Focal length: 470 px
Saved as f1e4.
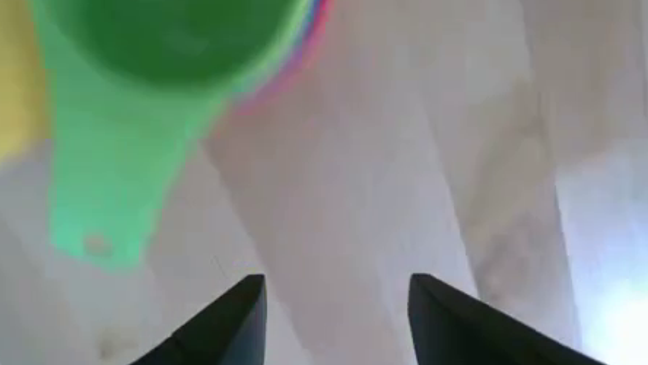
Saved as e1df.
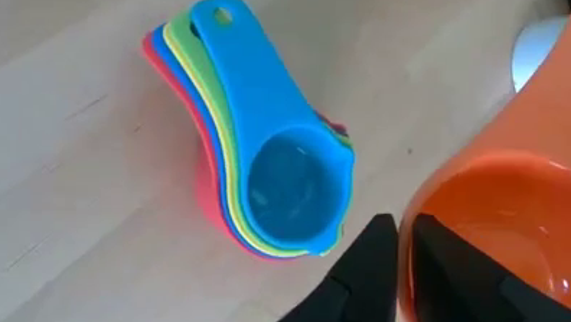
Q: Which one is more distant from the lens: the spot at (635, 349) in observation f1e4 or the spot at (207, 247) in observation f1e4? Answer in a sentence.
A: The spot at (635, 349) in observation f1e4 is more distant.
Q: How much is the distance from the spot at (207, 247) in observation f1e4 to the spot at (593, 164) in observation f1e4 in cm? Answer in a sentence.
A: I'd say 17.3 cm.
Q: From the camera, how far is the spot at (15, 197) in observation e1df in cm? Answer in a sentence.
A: The camera is 23.3 cm from the spot at (15, 197) in observation e1df.
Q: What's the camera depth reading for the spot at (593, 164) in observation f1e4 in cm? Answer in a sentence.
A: The spot at (593, 164) in observation f1e4 sits about 21.2 cm away.
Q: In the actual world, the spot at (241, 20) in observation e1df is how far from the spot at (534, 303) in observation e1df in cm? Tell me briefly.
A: 19.4 cm
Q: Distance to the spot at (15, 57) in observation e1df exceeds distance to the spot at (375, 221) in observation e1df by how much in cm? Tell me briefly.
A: Something like 12.7 cm.
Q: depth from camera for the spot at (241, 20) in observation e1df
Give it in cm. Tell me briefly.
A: Close to 22.6 cm.
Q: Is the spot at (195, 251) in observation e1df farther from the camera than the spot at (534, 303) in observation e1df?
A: Yes.
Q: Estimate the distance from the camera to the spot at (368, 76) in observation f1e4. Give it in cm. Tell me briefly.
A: About 19.0 cm.
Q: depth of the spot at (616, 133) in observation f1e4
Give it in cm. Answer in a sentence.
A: It's roughly 20.9 cm from the lens.
